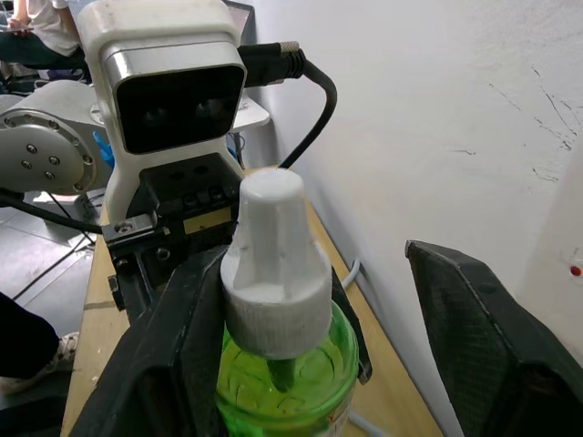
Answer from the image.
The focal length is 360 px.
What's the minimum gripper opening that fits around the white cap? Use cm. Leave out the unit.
2.7
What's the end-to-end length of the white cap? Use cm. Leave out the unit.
4.7
